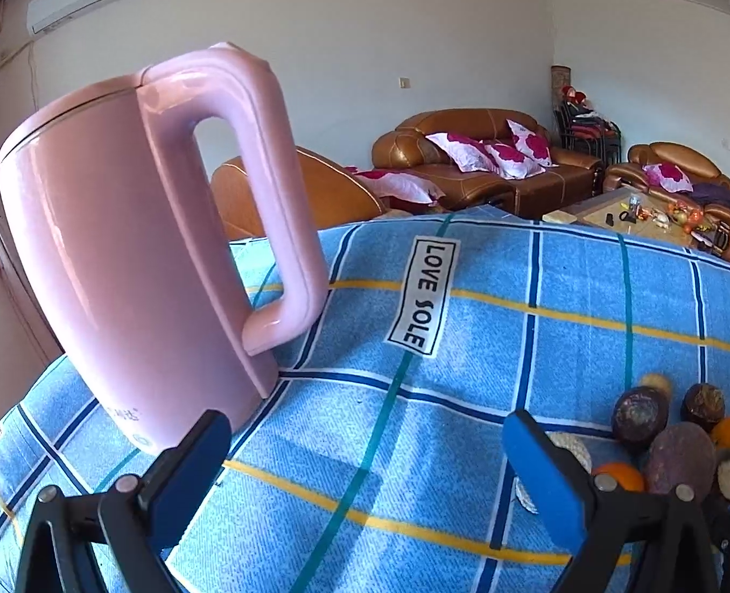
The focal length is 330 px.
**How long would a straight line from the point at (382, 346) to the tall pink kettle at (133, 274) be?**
15.6 centimetres

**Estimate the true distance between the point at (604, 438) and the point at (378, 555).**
14.1 centimetres

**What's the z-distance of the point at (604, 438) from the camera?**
14.1 centimetres

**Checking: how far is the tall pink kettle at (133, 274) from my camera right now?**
12.6 centimetres

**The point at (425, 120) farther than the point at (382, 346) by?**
197.7 centimetres

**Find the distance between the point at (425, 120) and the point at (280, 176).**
246.8 centimetres

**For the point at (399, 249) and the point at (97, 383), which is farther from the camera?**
the point at (399, 249)

